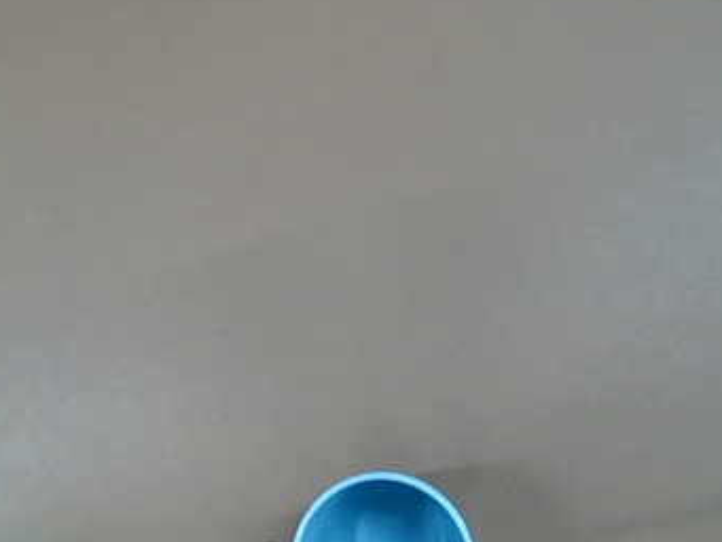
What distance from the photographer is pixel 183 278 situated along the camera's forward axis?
0.482 metres

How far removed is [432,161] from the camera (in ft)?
1.560

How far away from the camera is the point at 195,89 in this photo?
19.78 inches

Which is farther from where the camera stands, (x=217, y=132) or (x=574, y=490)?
(x=217, y=132)

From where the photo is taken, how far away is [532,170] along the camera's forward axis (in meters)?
0.467

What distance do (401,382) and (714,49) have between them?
25.8cm

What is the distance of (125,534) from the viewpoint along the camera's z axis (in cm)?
46.0

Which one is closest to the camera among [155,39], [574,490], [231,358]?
[574,490]

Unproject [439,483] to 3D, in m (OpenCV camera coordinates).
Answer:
(0.042, 0.116, 0.443)

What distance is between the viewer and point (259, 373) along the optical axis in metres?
0.466

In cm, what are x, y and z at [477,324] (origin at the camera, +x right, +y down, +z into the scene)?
(6.5, 3.0, 45.6)

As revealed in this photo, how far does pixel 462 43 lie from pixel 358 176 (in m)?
0.100

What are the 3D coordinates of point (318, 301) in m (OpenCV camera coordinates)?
(-0.024, 0.018, 0.470)

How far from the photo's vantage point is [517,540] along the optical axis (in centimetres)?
43.2

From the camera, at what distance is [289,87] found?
49.5cm

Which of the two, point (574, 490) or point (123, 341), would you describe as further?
point (123, 341)

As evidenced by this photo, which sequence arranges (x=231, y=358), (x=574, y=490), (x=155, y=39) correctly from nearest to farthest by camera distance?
(x=574, y=490)
(x=231, y=358)
(x=155, y=39)

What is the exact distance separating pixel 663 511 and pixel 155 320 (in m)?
0.300

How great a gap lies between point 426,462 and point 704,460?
5.72 inches

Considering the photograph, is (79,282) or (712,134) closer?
(712,134)

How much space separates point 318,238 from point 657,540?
246 millimetres

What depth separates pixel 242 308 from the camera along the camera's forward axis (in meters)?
0.475

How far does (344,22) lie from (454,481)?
27.7 cm
